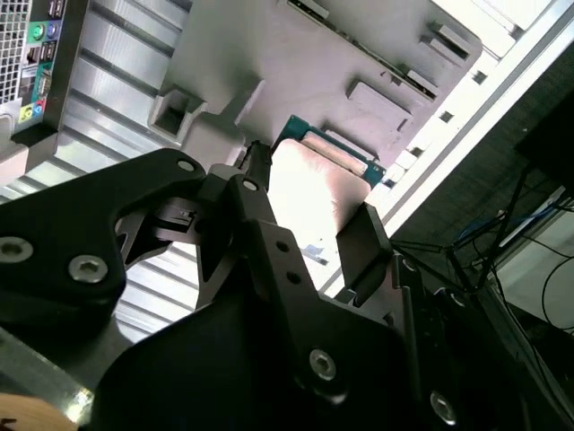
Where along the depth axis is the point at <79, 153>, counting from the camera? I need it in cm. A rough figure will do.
35 cm

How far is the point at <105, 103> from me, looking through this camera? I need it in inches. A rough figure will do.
13 in

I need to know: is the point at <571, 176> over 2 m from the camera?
no

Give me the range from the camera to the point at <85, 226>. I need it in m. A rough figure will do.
0.07 m

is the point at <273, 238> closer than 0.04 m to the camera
no

